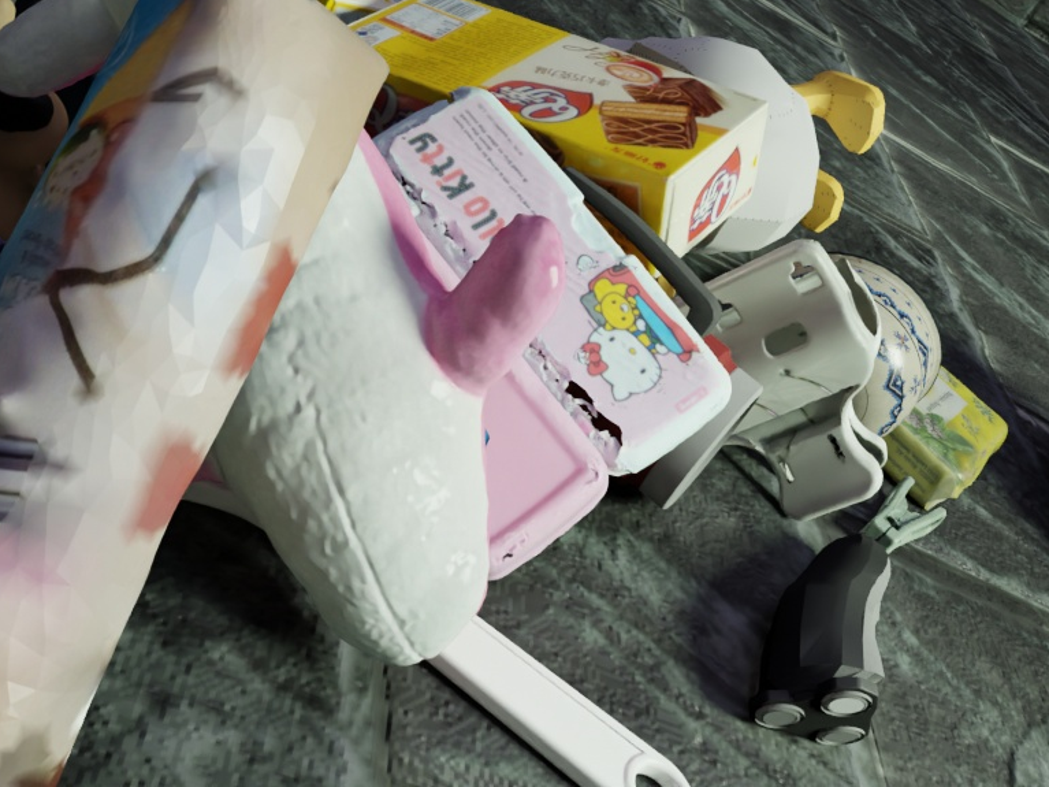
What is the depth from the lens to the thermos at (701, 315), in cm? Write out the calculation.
Edge pixels: (599, 183), (656, 505)
Actual span across the view ≈ 16.0 cm
Span in the image = √((656 - 599)² + (505 - 183)²) = 327 px
Focal length ≈ 1250 px
Distance from the camera = focal length · actual span / span in the image = 1250 · 16.0 / 327 = 61.2 cm
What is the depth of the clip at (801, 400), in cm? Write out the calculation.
Edge pixels: (786, 243), (815, 518)
Actual span across the view ≈ 15.0 cm
Span in the image = √((815 - 786)² + (518 - 243)²) = 277 px
Distance from the camera = focal length · actual span / span in the image = 1250 · 15.0 / 277 = 67.7 cm
